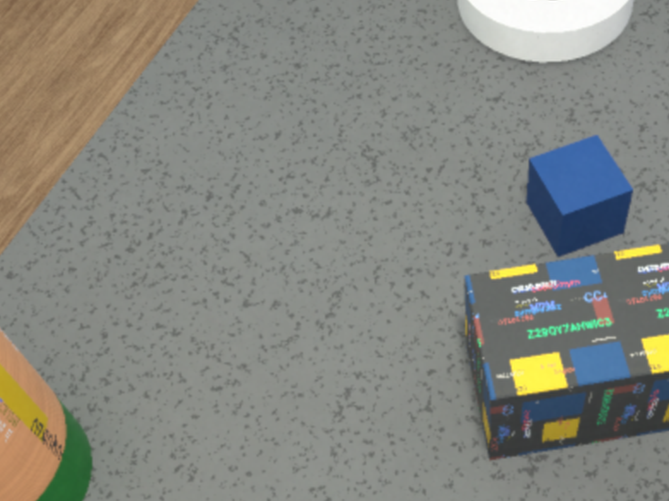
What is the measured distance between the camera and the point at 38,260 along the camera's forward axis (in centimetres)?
60.3

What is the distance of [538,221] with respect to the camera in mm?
573

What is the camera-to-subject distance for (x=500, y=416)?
17.90 inches

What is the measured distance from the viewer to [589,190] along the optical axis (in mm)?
531

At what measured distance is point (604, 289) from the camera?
461mm
